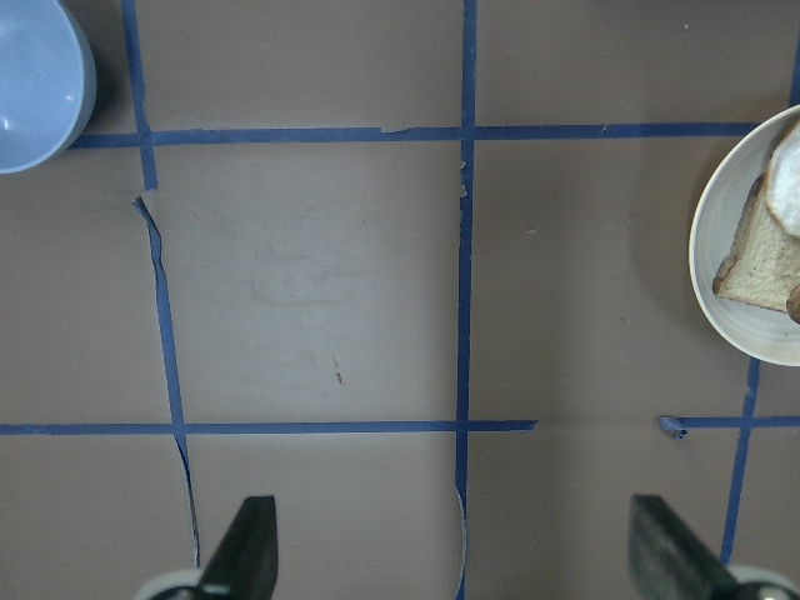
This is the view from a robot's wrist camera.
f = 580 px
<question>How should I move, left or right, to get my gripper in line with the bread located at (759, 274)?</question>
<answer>Pretty sure it's right.</answer>
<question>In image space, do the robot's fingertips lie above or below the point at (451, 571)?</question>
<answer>The robot's fingertips appear above the point at (451, 571) in the image.</answer>
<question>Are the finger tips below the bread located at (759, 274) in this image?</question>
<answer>Yes.</answer>
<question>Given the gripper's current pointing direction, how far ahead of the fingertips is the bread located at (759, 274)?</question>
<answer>About 28.5 cm along the axis.</answer>
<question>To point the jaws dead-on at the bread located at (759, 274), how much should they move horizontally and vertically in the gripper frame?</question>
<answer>Shift 25.4 cm to the right and 4.7 cm up.</answer>
